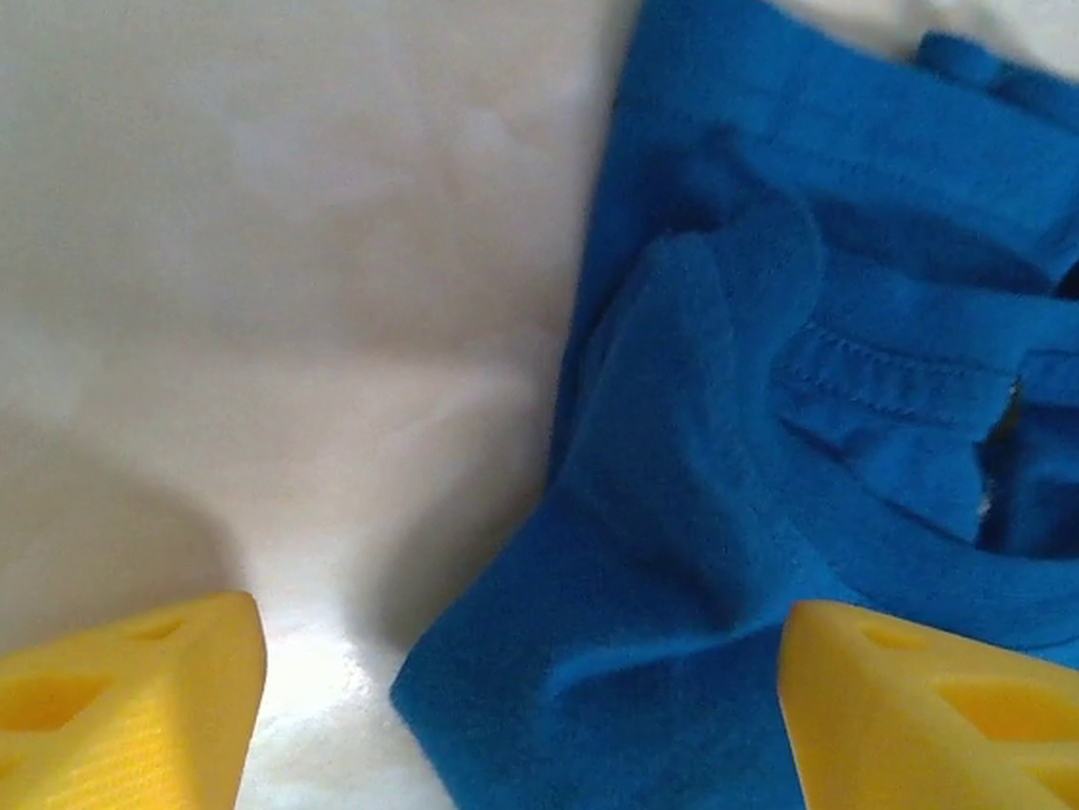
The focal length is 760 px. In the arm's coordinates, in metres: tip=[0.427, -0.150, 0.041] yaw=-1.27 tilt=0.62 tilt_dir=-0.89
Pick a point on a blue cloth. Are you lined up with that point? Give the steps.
Blue cloth: pixel (848, 257)
Where the gripper would land if lowered straight down: (466, 587)
Gap right in the picture ≈ 0.066 m
Gap up in the picture ≈ 0.043 m
Picture right, in the arm's axes = (cos(yaw), sin(yaw)) = (cos(-1.27), sin(-1.27)) = (0.296, -0.955)
Picture up, in the arm's axes = (-sin(yaw), cos(yaw)) = (0.955, 0.296)
Move = gap right · picture right + gap up · picture up = 0.066 · (0.296, -0.955) + 0.043 · (0.955, 0.296) = (0.061, -0.050) m
Target = tip + move = (0.427, -0.150) + (0.061, -0.050) = (0.488, -0.200) m
Distance to move = √(0.061² + (-0.050)²) = 0.079 m
Lined up (within 0.02 m)? 0.079 ≥ 0.02, so no
